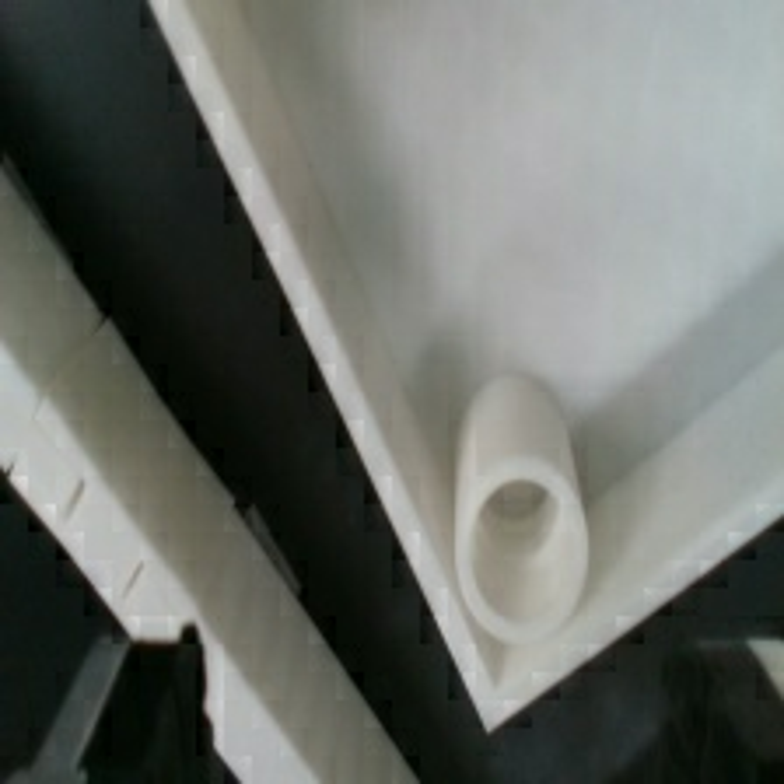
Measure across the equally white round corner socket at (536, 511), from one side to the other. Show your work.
Real size ≈ 3.1 cm
Edges: (456, 511), (582, 511)
Apparent size = 582 - 456 = 126 px
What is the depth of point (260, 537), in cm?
18.3
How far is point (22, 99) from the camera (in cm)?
15.3
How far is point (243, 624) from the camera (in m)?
0.167
